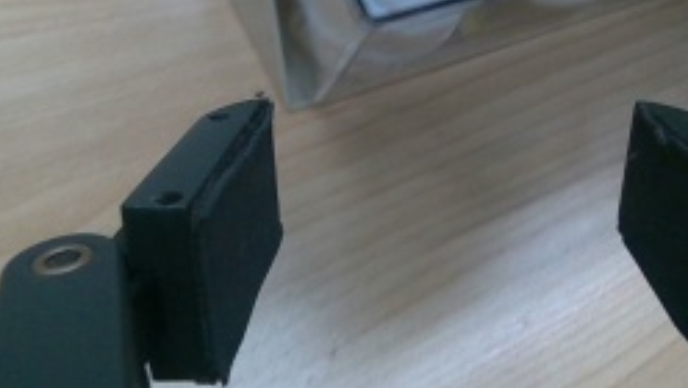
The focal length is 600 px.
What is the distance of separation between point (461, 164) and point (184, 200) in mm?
143

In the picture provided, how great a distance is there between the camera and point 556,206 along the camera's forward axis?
197 millimetres

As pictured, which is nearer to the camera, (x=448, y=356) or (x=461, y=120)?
(x=448, y=356)

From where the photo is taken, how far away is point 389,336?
0.574ft

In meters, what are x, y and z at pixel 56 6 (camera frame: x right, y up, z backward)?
(-0.110, 0.073, -0.241)

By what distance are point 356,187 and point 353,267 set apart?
2.9cm

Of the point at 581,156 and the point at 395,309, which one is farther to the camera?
the point at 581,156

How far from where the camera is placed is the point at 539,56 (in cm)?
23.3

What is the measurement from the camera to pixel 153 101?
0.715 feet

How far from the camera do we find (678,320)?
88 millimetres

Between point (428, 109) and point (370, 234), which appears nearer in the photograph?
point (370, 234)

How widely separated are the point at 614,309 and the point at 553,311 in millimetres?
20

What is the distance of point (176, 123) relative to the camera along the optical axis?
213mm

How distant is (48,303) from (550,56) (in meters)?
0.211

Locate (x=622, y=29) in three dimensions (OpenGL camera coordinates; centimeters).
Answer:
(12.0, 7.1, -24.3)

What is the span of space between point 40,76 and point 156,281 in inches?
6.89

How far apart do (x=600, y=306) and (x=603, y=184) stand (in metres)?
0.046

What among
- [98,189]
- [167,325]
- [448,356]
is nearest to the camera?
[167,325]

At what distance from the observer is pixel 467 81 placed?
0.226 m

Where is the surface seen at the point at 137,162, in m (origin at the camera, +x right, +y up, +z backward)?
(-0.066, 0.011, -0.204)

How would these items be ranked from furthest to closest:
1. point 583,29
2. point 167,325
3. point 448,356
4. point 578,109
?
point 583,29 → point 578,109 → point 448,356 → point 167,325

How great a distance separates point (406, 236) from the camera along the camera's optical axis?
0.191 m

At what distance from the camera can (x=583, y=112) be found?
0.718ft
